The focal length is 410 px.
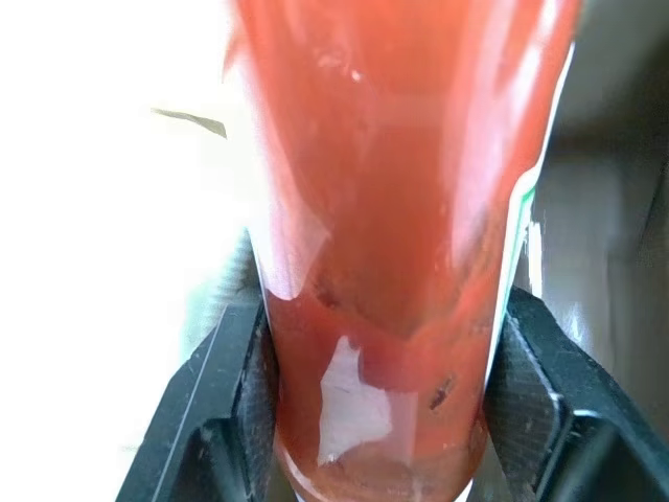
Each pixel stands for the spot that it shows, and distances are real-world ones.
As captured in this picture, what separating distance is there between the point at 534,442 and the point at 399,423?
0.020 meters

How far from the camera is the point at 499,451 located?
0.072 meters

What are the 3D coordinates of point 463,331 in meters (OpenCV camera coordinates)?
(0.020, 0.012, 0.061)

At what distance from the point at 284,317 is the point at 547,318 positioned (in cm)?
4.5

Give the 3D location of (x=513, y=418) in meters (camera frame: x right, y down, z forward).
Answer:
(0.030, 0.027, 0.067)

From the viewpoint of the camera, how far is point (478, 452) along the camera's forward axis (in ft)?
0.268

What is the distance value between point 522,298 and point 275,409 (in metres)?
0.050

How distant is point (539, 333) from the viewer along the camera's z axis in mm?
67

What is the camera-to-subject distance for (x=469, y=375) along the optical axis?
0.218 feet

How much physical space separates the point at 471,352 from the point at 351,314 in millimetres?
21

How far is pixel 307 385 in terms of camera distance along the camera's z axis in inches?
2.72

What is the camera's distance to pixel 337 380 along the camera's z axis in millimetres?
65

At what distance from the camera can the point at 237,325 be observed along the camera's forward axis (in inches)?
2.74

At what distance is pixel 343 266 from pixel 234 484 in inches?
1.54

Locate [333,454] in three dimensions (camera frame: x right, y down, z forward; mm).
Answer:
(1, 36, 74)

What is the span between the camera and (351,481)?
76 mm

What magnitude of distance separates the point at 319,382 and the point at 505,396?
3.1 centimetres

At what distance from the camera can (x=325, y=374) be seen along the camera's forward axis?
0.216 feet
